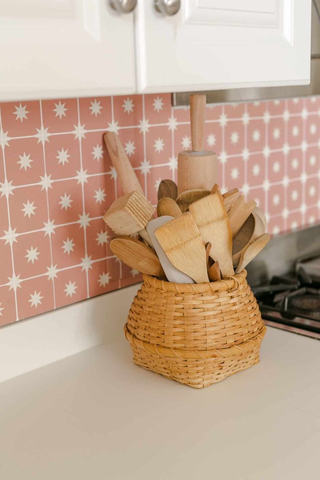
real distance the wooden rolling pin at (x=196, y=157) to the long wooden spoon at (x=137, y=255) - 0.2m.
estimated depth of the wooden paddle spatula at (x=215, y=230) - 1.5m.
distance from camera to the wooden rolling pin - 1.6m.
